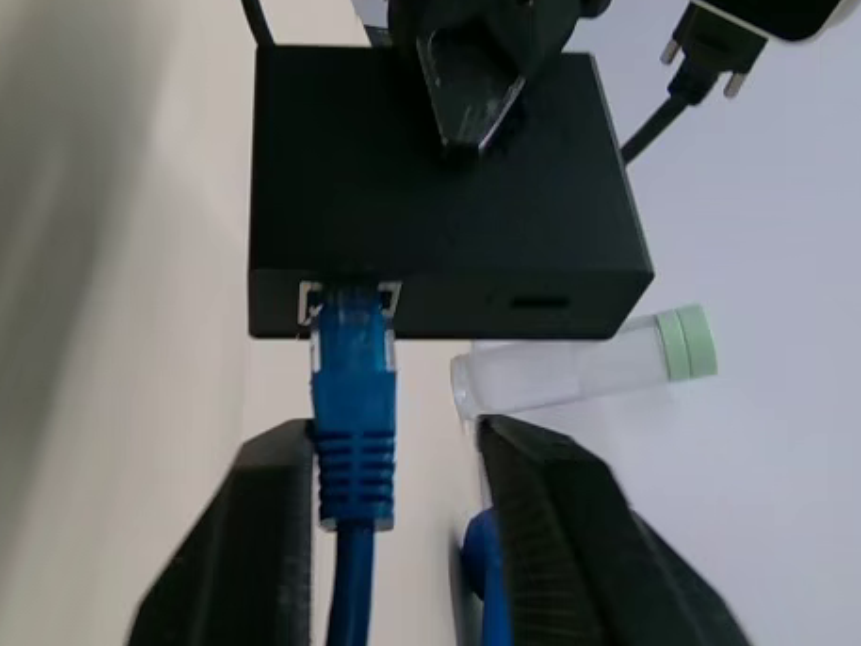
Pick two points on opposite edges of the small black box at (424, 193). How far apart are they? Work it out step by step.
True size ≈ 5.8 cm
Opposite edges: (251, 193), (628, 193)
Size in pixels = 628 - 251 = 377 px
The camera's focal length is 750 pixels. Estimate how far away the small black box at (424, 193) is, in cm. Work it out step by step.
Distance from the camera = focal length · true size / size in pixels = 750 · 5.8 / 377 = 11.5 cm
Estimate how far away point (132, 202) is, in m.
0.216
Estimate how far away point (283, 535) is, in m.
0.070
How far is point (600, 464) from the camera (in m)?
0.080
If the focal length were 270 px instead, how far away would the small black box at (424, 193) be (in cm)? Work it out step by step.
Distance from the camera = focal length · true size / size in pixels = 270 · 5.8 / 377 = 4.2 cm
